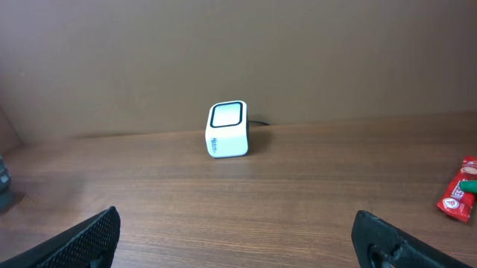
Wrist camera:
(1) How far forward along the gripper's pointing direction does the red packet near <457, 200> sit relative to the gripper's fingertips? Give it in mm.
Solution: 169 millimeters
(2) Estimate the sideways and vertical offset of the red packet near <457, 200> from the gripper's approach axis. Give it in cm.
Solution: right by 27.8 centimeters and down by 13.1 centimeters
